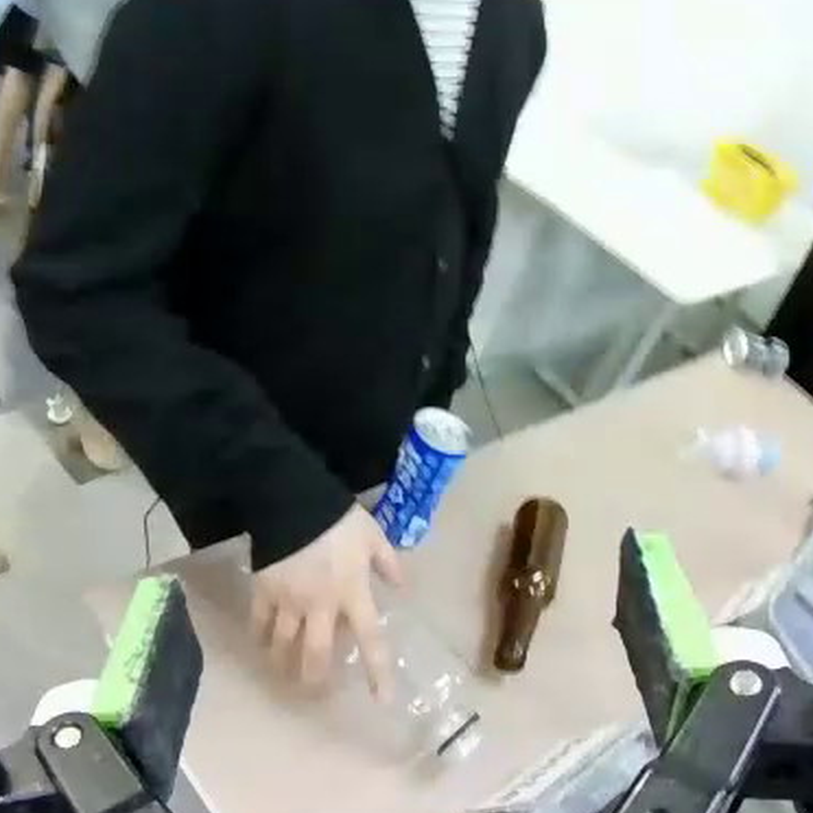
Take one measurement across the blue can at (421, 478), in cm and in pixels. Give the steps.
True size ≈ 4.8 cm
Edges: (393, 466), (445, 489)
Apparent size = √((445 - 393)² + (489 - 466)²) = 57 px
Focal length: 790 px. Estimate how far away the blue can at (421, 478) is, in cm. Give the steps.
Depth = focal length × true size / apparent size = 790 × 4.8 / 57 = 66.5 cm
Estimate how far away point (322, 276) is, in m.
0.62
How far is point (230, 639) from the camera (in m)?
0.57
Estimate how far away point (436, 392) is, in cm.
82.4
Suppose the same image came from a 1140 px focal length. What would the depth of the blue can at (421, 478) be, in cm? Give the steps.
Depth = focal length × true size / apparent size = 1140 × 4.8 / 57 = 96.0 cm
